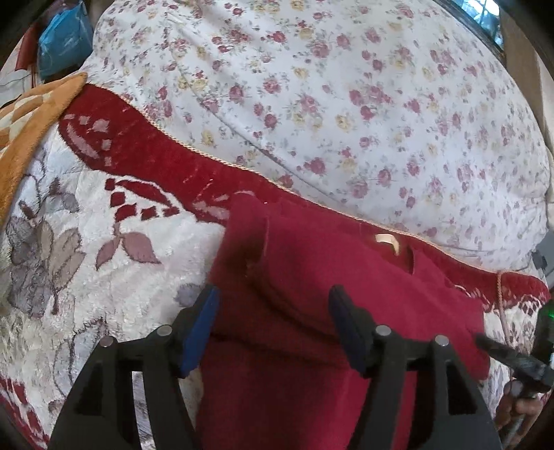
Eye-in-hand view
estimated depth of the point at (315, 389): 0.11 m.
nearer of the point at (430, 326) and the point at (363, 88): The point at (430, 326).
the point at (179, 249) vs the point at (422, 166) closest: The point at (179, 249).
d(the point at (422, 166), the point at (219, 342)): 0.38 m.
farthest of the point at (324, 218) and the point at (219, 342): The point at (324, 218).
Euclidean distance the point at (363, 88) to the point at (315, 389): 0.38 m.
